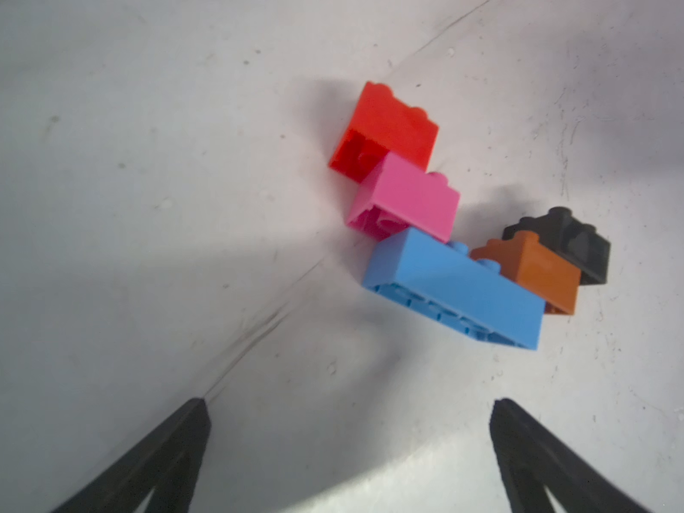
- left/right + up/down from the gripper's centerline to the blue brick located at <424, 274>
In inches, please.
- 0.9 inches right, 1.5 inches up
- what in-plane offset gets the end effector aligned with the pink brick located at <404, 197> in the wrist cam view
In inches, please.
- 0.7 inches right, 2.3 inches up
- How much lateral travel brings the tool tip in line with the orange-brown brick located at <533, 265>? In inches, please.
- 2.8 inches right
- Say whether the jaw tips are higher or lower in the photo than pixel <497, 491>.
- higher
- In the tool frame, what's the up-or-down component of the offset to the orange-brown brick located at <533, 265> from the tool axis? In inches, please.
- 1.3 inches up
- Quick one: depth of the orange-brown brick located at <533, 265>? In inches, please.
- 4.5 inches
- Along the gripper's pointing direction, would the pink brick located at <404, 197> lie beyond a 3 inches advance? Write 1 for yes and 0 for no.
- 0
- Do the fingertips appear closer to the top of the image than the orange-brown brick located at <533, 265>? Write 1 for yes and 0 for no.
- 0
